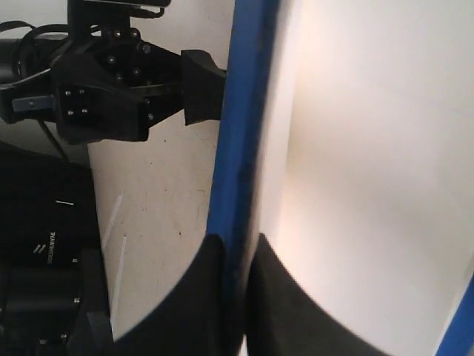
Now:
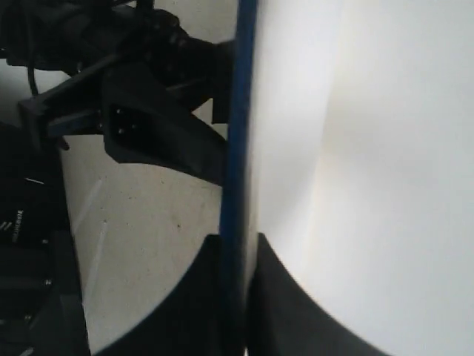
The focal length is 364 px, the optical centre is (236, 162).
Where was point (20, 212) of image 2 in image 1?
[52, 234]
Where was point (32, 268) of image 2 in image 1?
[62, 287]
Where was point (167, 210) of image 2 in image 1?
[171, 218]
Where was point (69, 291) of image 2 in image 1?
[97, 309]
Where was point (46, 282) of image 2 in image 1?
[74, 300]
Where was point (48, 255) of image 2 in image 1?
[78, 274]
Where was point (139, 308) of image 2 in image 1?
hidden
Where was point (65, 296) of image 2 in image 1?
[93, 313]
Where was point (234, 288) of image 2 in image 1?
on the gripper
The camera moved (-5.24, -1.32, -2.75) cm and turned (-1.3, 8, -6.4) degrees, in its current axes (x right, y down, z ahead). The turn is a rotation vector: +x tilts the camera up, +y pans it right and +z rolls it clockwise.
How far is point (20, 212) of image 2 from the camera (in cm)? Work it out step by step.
Same point in image 1: (52, 234)
Lens distortion: small
Corrected for the turn = (52, 234) rotated by (1.3, -8, 6.4) degrees = (-23, 206)
Parallax in x = -23 - 20 = -43 px
Pixels from centre = -23 - 236 = -259 px
Depth = (focal length · move right - pixels from centre · move ahead) / parallax = (364 · (-5.24) - (-259) · (-2.75)) / (-43) = (-1907.36 - 712.25) / (-43) = -2619.61 / (-43) = 60.9 cm
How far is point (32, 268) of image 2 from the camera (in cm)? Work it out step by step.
Same point in image 1: (62, 287)
Lens distortion: small
Corrected for the turn = (62, 287) rotated by (1.3, -8, 6.4) degrees = (-18, 263)
Parallax in x = -18 - 32 = -50 px
Pixels from centre = -18 - 236 = -254 px
Depth = (focal length · move right - pixels from centre · move ahead) / parallax = (364 · (-5.24) - (-254) · (-2.75)) / (-50) = (-1907.36 - 698.5) / (-50) = -2605.86 / (-50) = 52.1 cm
